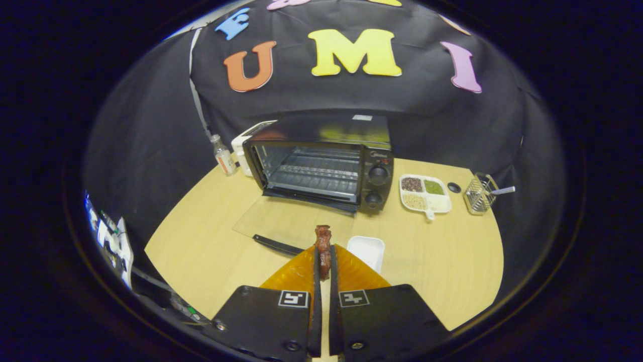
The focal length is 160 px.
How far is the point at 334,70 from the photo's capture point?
1.606ft

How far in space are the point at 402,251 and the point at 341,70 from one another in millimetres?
715

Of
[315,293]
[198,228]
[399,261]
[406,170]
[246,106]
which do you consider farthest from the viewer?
[246,106]

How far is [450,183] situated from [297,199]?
1.704 feet

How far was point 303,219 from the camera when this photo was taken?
0.392m

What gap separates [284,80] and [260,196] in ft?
1.879

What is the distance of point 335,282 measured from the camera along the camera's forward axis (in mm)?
81

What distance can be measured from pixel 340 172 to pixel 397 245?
0.295m

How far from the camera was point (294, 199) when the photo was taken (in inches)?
16.71

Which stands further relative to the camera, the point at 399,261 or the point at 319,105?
the point at 319,105

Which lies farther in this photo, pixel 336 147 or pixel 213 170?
pixel 213 170

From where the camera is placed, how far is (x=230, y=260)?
291mm

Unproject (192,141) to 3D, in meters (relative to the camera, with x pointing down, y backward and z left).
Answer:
(-0.300, -0.707, 0.835)

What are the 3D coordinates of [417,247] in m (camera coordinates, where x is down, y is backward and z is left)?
(0.166, -0.295, -0.205)

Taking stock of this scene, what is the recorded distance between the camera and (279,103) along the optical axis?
646 millimetres

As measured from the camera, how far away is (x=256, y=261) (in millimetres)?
297

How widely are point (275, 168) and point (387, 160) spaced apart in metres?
0.322

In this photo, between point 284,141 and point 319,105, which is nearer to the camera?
point 284,141

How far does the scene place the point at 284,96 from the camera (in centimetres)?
61.7

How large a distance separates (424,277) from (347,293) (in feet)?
0.984

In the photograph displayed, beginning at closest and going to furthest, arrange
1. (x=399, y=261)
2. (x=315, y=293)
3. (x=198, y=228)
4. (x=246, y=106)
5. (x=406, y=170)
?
1. (x=315, y=293)
2. (x=399, y=261)
3. (x=198, y=228)
4. (x=406, y=170)
5. (x=246, y=106)

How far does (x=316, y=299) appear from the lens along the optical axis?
6.3 cm

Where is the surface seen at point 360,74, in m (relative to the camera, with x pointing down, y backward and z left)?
(-0.483, -0.479, -0.135)
